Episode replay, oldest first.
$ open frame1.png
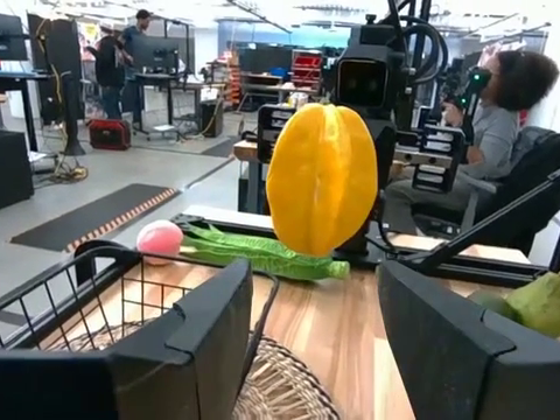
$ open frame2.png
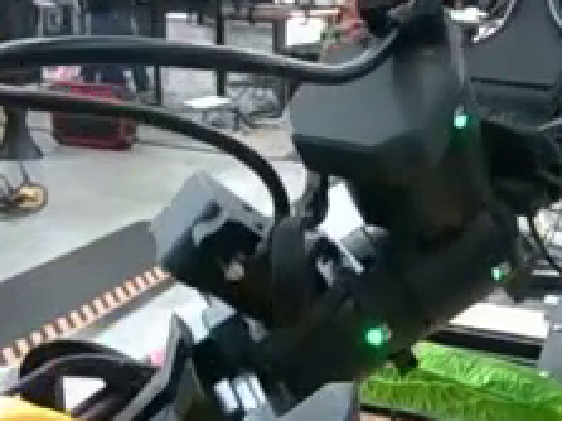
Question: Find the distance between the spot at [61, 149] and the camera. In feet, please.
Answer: around 17.3 ft

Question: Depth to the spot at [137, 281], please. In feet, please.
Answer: around 10.7 ft

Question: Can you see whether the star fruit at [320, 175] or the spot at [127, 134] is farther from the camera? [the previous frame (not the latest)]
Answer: the spot at [127, 134]

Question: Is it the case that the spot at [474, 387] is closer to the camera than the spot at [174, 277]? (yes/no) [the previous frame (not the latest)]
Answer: yes

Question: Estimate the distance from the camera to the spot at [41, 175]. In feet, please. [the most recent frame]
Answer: around 15.7 ft

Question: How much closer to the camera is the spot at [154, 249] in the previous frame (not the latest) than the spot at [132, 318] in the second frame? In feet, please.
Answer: 7.5 ft

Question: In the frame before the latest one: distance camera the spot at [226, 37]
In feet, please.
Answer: around 17.4 ft

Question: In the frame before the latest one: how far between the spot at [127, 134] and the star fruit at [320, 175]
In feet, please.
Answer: around 17.7 ft

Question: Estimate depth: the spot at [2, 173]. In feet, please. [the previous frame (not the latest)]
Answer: around 9.8 ft

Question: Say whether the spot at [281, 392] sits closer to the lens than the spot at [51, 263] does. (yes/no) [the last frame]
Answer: yes

